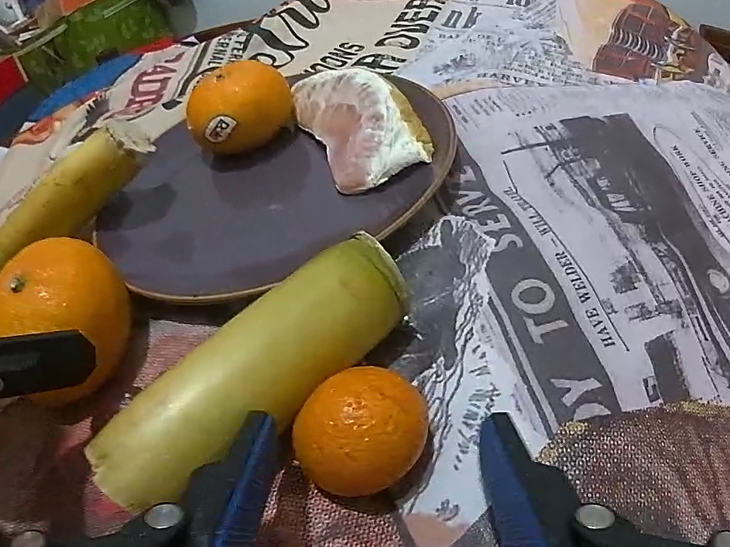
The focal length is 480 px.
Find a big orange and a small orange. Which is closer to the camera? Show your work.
Big orange: pixel (58, 319), depth ≈ 13.8 cm
Small orange: pixel (360, 431), depth ≈ 11.6 cm
Depths: 11.6 < 13.8
Closer to the camera: small orange
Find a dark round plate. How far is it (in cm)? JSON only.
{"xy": [250, 214], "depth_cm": 22.5}
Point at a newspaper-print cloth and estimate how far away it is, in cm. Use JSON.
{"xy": [660, 199], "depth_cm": 20.4}
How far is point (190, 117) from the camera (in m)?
0.244
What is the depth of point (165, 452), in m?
0.111
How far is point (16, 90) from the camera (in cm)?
82.8
